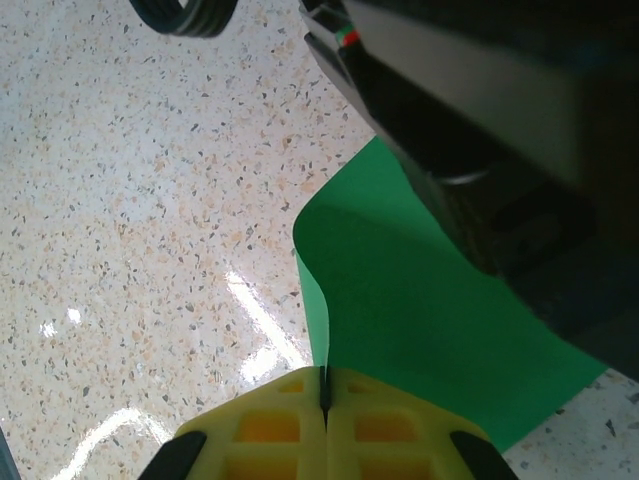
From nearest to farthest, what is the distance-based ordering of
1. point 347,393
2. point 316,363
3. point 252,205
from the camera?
point 347,393 < point 316,363 < point 252,205

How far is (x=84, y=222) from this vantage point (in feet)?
0.633

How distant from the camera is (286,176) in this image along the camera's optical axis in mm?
150

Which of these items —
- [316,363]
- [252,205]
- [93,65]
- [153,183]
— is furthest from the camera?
[93,65]

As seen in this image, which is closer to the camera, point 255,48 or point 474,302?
point 474,302

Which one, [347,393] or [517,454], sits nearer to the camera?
[347,393]

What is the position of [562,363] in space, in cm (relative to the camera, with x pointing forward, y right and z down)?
(10.3, 6.5, 3.3)

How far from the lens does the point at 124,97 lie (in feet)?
0.622

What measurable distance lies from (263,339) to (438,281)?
0.226ft

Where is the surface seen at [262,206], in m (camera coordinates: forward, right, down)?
(0.153, -0.022, -0.013)

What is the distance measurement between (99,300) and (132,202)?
0.049 m

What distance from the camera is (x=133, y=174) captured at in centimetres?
18.2

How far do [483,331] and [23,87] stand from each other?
26.9cm

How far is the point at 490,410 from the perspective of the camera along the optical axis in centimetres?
11.1

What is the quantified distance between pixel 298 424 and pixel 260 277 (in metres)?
0.089

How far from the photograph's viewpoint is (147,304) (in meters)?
0.172

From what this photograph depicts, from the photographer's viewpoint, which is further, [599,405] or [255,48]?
[255,48]

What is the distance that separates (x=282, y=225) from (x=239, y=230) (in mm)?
19

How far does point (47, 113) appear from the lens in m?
0.213

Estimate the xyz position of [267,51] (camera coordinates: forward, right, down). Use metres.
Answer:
(0.159, -0.021, -0.076)

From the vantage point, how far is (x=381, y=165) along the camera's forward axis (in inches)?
4.97

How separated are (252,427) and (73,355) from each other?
161 millimetres

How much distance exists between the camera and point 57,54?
0.214 metres
